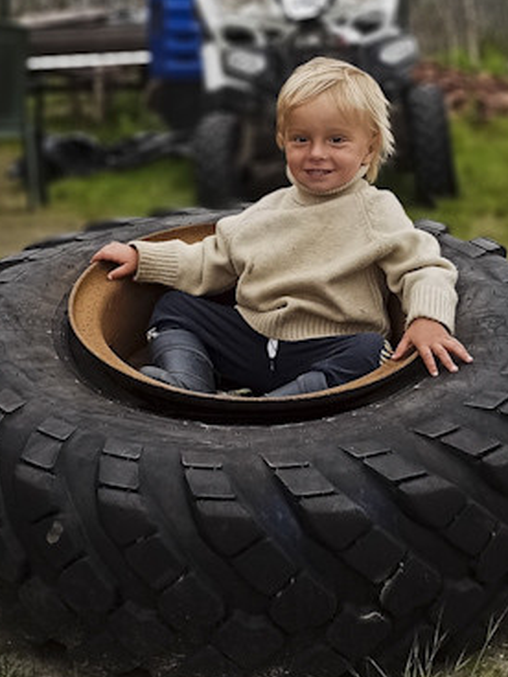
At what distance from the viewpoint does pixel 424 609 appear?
5.39 ft

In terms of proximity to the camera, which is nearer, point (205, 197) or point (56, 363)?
point (56, 363)

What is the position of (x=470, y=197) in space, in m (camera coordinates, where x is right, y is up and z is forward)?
(1.10, 0.71, 5.99)

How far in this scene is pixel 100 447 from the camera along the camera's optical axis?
1648 millimetres

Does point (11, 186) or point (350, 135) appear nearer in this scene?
point (350, 135)

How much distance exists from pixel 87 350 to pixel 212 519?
0.50 metres

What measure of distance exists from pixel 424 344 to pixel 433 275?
0.67 ft

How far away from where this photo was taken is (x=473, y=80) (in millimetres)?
10130

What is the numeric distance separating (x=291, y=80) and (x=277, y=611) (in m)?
0.97

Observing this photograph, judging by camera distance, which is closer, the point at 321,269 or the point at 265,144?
the point at 321,269

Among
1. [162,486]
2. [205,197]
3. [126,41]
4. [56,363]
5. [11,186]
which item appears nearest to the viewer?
[162,486]

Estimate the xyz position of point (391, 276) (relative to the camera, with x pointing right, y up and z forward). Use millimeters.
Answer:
(241, 109, 2094)

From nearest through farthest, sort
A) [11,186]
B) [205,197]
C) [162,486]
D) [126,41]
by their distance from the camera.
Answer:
[162,486] < [205,197] < [11,186] < [126,41]

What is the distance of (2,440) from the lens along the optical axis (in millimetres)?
1720

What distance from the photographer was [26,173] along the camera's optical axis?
283 inches

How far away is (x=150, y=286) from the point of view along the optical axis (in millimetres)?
2368

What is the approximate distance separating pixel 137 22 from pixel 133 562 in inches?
386

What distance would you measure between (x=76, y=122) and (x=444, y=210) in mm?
5532

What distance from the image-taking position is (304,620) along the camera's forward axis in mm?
1597

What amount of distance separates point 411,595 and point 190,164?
20.5 feet

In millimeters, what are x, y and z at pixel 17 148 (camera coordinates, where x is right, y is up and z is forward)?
(-2031, 1629, 10077)

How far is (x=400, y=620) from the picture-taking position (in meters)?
1.63

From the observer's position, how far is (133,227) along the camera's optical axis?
2.56 meters
